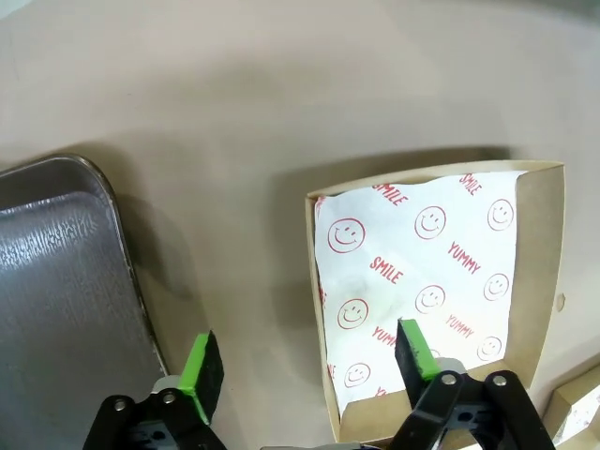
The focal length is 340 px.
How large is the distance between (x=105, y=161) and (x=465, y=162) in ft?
0.591

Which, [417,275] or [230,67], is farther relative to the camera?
[417,275]

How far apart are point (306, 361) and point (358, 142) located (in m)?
0.120

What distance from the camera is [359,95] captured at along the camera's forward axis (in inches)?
5.74

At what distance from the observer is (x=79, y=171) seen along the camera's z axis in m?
0.130

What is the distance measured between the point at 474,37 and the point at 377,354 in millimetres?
183

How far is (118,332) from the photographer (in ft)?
0.548

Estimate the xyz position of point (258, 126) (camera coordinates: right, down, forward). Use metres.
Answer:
(-0.019, -0.047, 0.148)

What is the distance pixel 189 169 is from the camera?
0.151 m

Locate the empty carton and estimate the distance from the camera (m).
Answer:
(539,263), 0.155 m

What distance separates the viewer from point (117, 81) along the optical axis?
0.450 feet

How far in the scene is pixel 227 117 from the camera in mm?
146

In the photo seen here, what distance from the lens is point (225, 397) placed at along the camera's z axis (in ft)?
0.611

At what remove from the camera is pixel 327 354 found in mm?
179

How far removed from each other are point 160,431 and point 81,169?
0.111m

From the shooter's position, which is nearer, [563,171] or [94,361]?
[563,171]

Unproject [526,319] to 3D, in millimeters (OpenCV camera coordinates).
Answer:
(139, 55, 170)
